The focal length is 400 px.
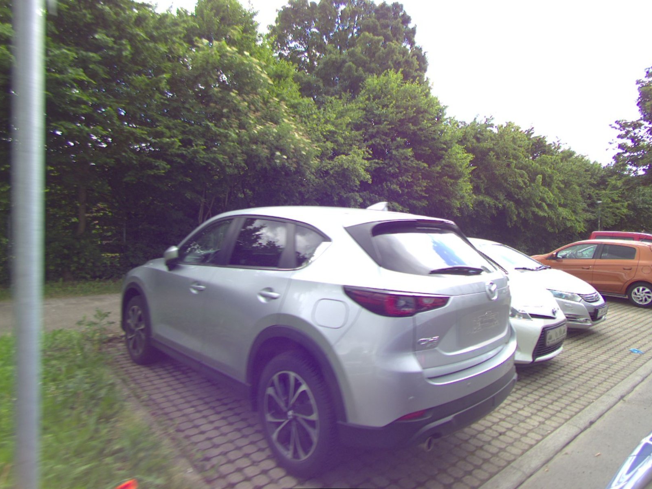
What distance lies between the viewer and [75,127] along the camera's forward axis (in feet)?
24.3

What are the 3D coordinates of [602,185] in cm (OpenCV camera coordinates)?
(2146, -443, 3113)

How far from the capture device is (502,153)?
21271mm

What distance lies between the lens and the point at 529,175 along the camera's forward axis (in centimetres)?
1962

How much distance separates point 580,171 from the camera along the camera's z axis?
94.5 ft

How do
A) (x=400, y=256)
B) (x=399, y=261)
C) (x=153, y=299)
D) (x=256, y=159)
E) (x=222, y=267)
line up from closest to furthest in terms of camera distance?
1. (x=400, y=256)
2. (x=399, y=261)
3. (x=222, y=267)
4. (x=153, y=299)
5. (x=256, y=159)

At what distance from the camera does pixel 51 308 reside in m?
6.69

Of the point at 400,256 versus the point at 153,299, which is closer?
the point at 400,256

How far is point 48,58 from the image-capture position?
156 cm

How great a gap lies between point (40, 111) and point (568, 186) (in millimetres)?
30743

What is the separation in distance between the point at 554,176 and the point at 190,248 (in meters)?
23.0

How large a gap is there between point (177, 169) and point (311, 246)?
728cm

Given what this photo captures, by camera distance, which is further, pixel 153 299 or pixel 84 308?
pixel 84 308

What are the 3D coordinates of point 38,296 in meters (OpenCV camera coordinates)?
(-5.56, 0.96, 7.88)

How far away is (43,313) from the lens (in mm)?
6313

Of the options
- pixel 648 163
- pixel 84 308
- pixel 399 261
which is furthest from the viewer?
pixel 648 163

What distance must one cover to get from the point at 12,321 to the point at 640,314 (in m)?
10.8

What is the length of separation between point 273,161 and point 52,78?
8657 mm

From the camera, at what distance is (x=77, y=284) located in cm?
931

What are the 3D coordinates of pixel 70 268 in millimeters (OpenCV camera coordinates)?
(-5873, 522, 9354)

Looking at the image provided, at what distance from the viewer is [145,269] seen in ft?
14.0

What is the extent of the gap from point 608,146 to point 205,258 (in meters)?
20.6

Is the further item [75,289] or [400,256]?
[75,289]
